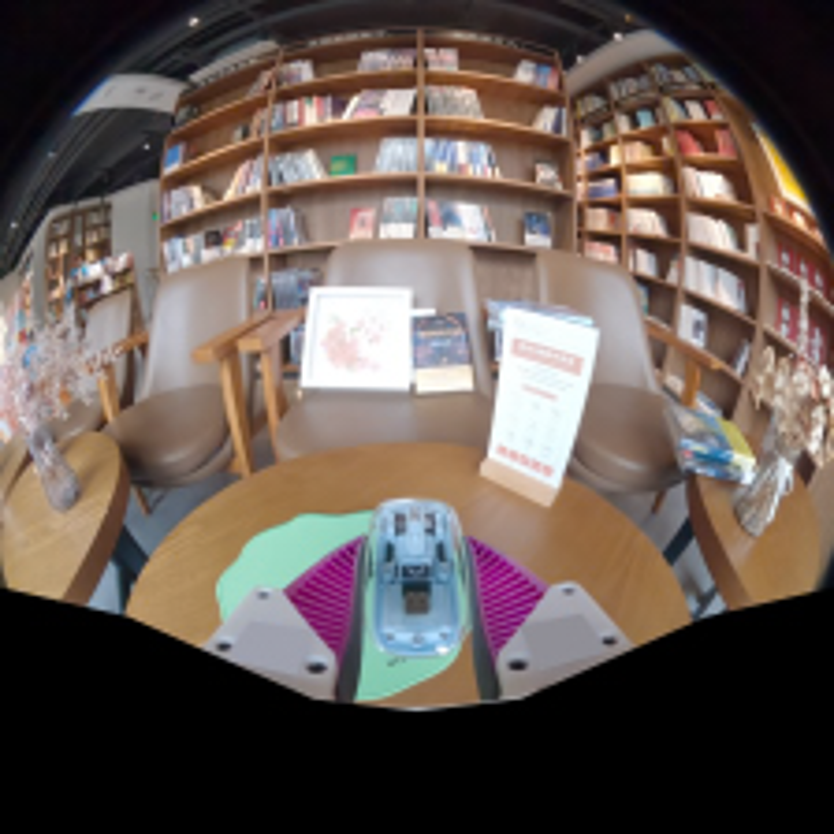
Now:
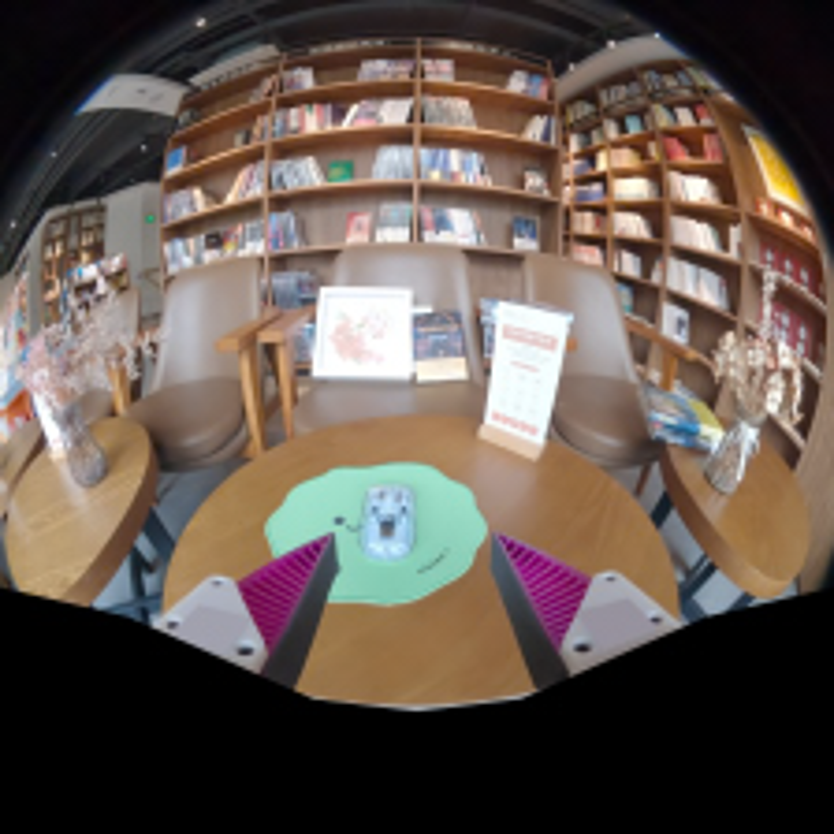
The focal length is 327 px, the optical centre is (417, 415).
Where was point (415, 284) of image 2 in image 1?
[415, 284]
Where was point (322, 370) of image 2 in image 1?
[311, 380]
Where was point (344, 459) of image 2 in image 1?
[314, 503]
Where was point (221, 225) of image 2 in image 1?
[221, 222]
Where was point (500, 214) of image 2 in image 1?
[511, 208]
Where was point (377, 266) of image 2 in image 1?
[375, 264]
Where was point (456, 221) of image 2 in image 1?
[463, 216]
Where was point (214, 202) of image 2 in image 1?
[213, 199]
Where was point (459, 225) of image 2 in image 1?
[467, 219]
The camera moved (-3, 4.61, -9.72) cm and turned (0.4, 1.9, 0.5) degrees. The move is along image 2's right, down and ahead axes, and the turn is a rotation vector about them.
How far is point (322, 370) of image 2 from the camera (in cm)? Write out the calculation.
Same point in image 1: (311, 380)
Lens distortion: small
Without the rotation = (311, 380) rotated by (-0.4, -1.9, -0.5) degrees = (299, 383)
Parallax in x = 299 - 322 = -23 px
Pixels from centre = 299 - 417 = -118 px
Depth = (focal length · move right - pixels from centre · move ahead) / parallax = (327 · (-3) - (-118) · (-9.72)) / (-23) = (-981 - 1146.96) / (-23) = -2127.96 / (-23) = 92.5 cm
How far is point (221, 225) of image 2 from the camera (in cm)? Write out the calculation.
Same point in image 1: (221, 222)
Lens distortion: too large to triangulate
Estimated depth ≈ 164.6 cm
